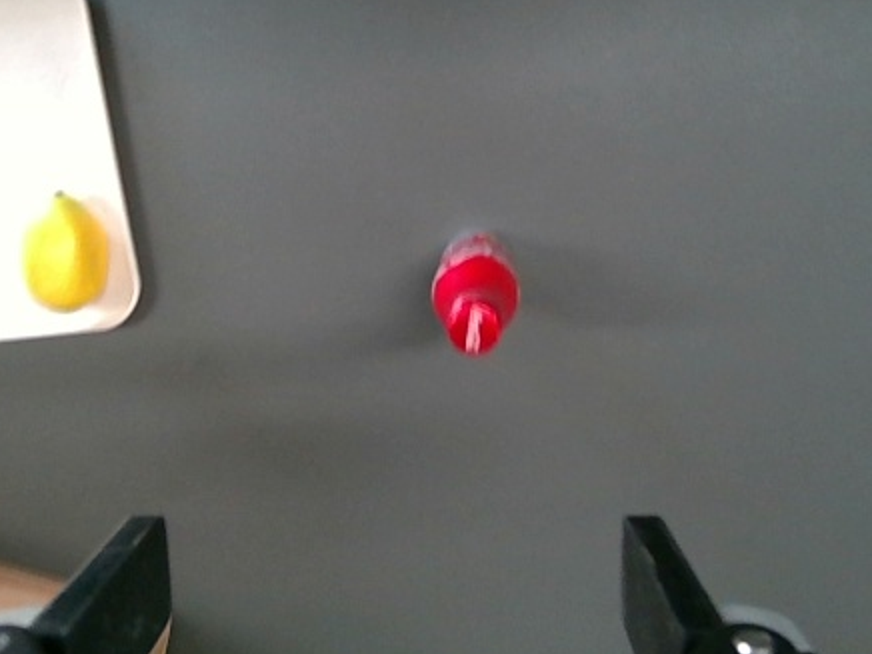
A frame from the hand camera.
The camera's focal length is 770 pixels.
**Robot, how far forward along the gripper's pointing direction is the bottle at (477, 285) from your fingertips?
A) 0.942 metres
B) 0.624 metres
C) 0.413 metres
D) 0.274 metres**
D

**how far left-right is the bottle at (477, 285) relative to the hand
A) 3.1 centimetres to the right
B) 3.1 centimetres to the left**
A

